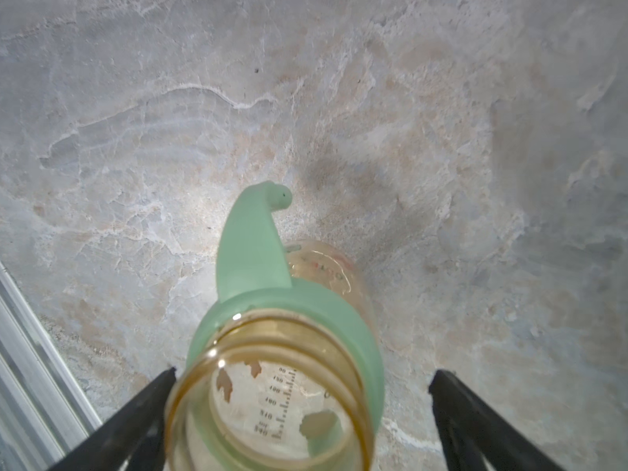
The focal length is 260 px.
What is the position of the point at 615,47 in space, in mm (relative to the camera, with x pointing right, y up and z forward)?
(163, 95, 144)

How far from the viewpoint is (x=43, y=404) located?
20.2cm

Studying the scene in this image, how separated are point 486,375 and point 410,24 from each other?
0.676 ft

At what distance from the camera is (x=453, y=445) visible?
8.4 centimetres

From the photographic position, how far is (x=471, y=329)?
169 mm

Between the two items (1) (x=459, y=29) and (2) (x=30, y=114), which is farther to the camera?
(2) (x=30, y=114)

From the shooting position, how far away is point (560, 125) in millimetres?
151

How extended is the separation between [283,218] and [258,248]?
3.54 inches

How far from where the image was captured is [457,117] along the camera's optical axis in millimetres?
155

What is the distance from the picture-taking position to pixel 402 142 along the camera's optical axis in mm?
159

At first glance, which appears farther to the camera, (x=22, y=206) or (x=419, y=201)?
(x=22, y=206)

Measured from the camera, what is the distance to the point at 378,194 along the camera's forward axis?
16.4 centimetres

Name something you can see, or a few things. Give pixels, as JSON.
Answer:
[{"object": "bottle", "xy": [274, 326]}]

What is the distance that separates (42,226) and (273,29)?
20.2 cm

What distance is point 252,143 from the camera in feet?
0.545

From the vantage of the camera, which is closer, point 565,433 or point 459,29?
point 459,29

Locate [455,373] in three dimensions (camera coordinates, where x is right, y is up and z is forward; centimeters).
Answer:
(9.3, -8.4, 17.3)

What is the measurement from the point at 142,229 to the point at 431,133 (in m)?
0.195
